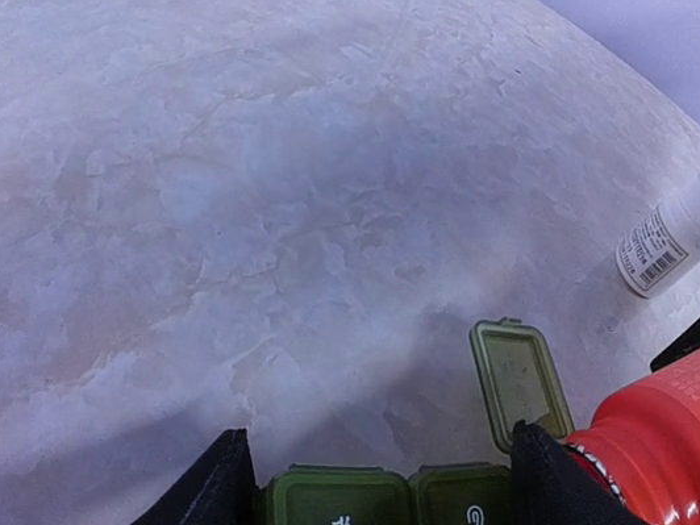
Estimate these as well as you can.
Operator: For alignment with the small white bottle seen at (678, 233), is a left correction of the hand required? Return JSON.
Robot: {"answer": false}
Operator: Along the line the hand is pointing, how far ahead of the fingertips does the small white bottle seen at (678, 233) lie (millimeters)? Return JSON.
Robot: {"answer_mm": 91}
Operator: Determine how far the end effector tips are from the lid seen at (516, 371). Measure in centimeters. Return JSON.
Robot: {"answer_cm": 4.9}
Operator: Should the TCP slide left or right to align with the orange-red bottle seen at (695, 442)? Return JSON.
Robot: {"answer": "right"}
